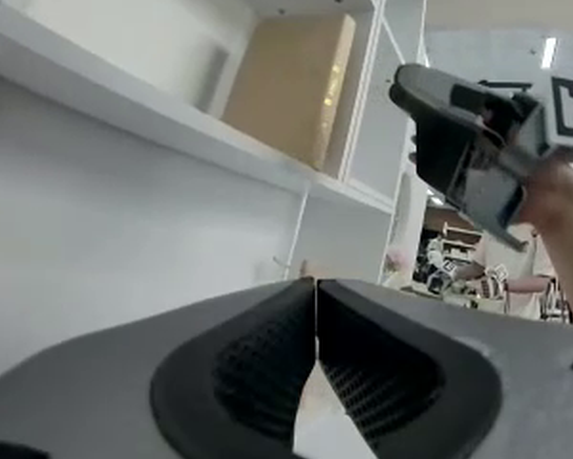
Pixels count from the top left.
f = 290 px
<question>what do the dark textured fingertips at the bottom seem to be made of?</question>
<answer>black rubber or soft plastic</answer>
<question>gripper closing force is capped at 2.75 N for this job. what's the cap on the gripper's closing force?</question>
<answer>2.75 N</answer>
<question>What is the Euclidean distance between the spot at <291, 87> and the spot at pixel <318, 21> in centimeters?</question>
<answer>Roughly 11.0 cm.</answer>
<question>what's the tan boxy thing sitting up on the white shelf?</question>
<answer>it looks like a cardboard box with a strip of shiny tape on its edge.</answer>
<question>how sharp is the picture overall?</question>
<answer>a bit soft and blurry</answer>
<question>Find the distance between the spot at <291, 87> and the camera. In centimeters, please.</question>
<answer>I'd estimate 35.1 cm.</answer>
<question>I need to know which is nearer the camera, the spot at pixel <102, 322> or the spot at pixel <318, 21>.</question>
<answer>It looks like the spot at pixel <318, 21> is nearer.</answer>
